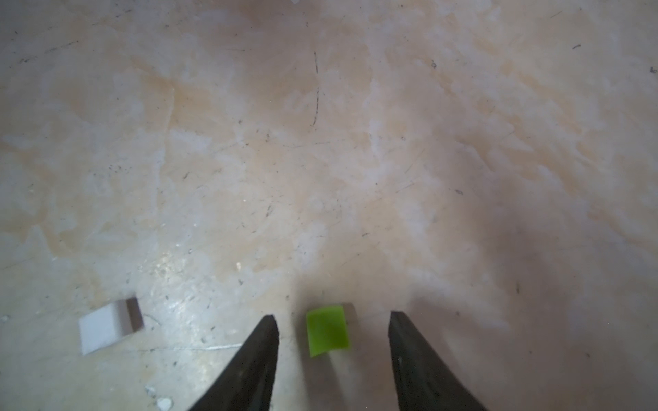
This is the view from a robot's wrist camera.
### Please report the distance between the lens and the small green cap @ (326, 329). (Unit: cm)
10.6cm.

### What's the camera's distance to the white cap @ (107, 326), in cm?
10.5cm.

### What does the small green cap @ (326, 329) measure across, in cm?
1.9cm.

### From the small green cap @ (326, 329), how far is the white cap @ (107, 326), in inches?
4.0in.

